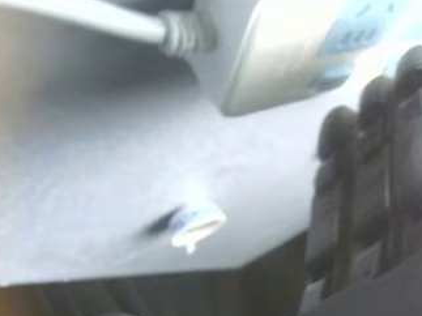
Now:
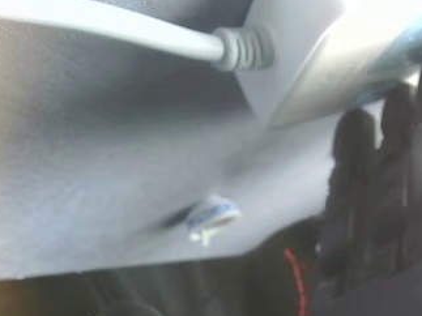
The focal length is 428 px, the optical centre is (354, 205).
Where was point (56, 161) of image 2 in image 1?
[24, 155]
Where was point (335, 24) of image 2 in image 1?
out of view
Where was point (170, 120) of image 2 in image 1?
[135, 115]
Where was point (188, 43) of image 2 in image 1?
[131, 25]
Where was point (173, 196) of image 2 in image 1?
[152, 199]
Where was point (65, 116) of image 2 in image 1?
[26, 107]
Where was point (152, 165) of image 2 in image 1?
[124, 163]
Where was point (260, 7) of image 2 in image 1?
out of view
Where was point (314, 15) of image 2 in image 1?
out of view
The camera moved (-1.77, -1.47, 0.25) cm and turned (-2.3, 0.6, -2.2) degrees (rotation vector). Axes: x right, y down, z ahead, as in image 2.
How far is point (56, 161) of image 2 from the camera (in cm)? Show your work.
Same point in image 1: (24, 155)
Lens distortion: small
With the camera's turn undone = (24, 155) rotated by (2.3, -0.6, 2.2) degrees = (17, 124)
Shift in x = 17 - 56 = -39 px
Pixels from centre = 17 - 354 = -337 px
Depth = (focal length × move right - pixels from centre × move ahead) / shift = (428 × (-1.77) - (-337) × 0.25) / (-39) = (-757.56 - (-84.25)) / (-39) = -673.31 / (-39) = 17.3 cm
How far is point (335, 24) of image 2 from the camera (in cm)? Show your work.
Same point in image 1: out of view, so can't triangulate
Depth ≈ 11.2 cm
